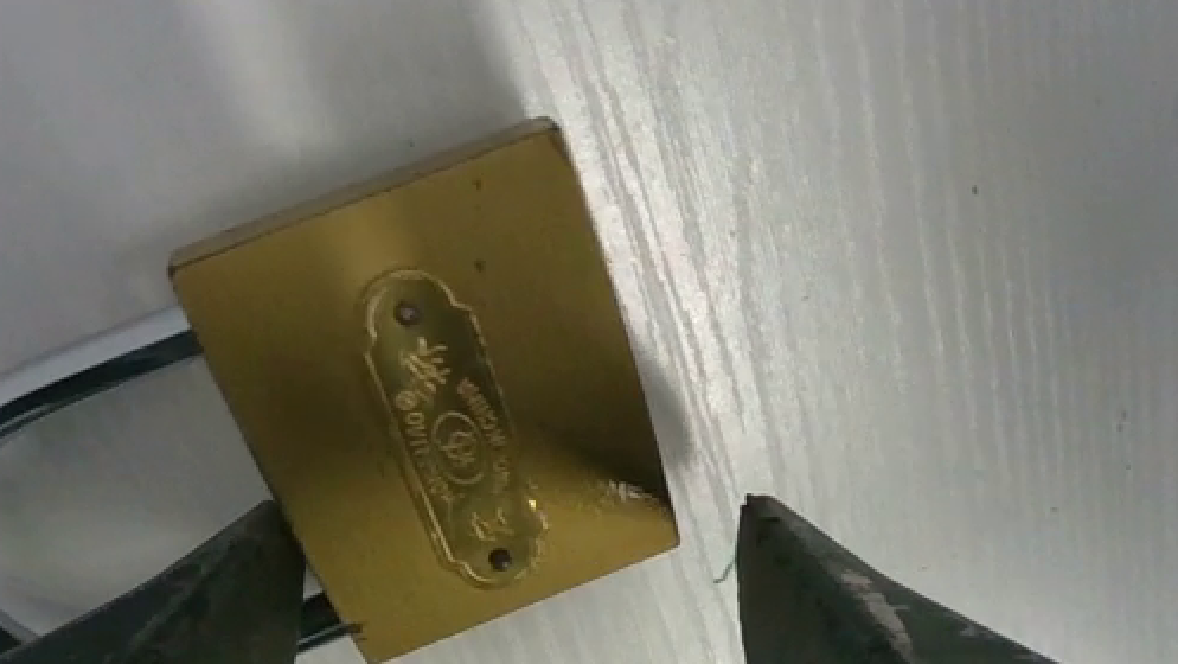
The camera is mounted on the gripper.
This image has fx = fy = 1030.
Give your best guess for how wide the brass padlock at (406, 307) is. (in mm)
50 mm

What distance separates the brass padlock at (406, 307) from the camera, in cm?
12 cm

